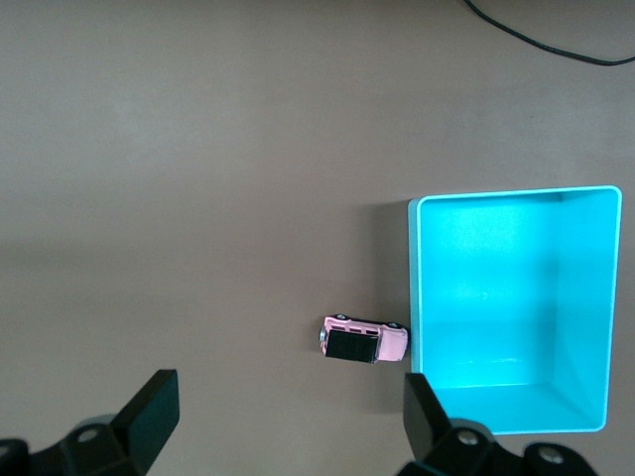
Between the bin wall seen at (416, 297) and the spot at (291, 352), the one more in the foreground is the bin wall seen at (416, 297).
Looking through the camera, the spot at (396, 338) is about 56.0 centimetres away.
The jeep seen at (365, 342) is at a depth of 54.4 centimetres.
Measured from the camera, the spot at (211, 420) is 61.0 centimetres away.
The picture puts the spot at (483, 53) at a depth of 51.6 centimetres.
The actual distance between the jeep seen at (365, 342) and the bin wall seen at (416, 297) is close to 10.2 centimetres.
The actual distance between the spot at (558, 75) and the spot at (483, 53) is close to 10.8 centimetres.
